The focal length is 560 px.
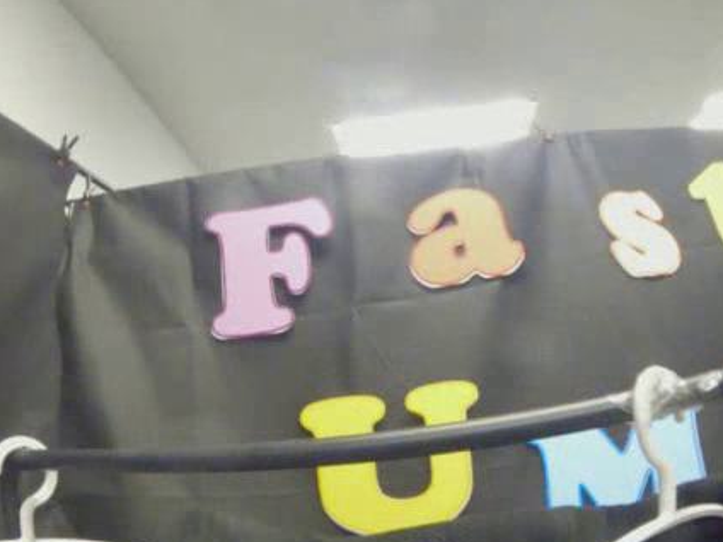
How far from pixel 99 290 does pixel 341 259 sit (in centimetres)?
58.8

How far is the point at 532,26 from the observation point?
2391mm

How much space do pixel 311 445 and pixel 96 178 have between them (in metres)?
1.504

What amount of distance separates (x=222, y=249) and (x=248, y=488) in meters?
0.619

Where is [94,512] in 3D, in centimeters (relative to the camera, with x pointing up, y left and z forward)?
(-52.2, 48.6, 84.4)

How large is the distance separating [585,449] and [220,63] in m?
2.794

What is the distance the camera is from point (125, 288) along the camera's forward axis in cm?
120.8

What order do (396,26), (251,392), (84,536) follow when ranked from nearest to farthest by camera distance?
(84,536) → (251,392) → (396,26)

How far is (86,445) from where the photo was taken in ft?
3.216

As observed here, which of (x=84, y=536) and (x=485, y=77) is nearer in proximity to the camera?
(x=84, y=536)

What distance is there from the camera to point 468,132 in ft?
10.265

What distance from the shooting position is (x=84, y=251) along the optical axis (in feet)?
4.143

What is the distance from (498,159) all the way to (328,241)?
1.572 feet

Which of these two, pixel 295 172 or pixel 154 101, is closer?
pixel 295 172

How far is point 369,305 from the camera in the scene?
1130mm

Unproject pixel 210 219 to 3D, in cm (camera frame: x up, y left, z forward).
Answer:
(14.7, 36.6, 129.1)

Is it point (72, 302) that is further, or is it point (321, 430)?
point (72, 302)

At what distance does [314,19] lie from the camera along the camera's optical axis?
2514 millimetres

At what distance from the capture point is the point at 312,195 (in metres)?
1.301

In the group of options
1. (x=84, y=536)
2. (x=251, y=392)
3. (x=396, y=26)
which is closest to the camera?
(x=84, y=536)

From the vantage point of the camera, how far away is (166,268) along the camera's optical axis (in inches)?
48.48

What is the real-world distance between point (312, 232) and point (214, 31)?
199.4 cm

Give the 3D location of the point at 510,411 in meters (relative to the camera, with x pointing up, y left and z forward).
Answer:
(-0.294, -0.289, 0.972)
